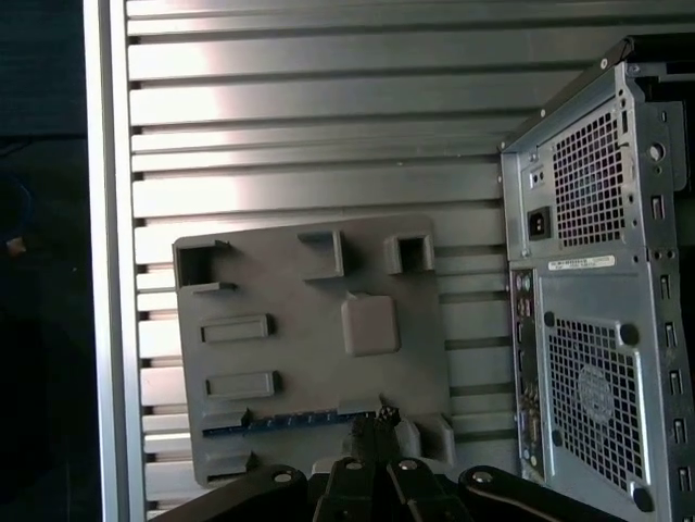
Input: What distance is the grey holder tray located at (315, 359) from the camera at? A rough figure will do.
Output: 36 cm
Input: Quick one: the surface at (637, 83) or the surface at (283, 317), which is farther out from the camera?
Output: the surface at (283, 317)
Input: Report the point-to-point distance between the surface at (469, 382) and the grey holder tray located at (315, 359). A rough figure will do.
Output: 13 cm
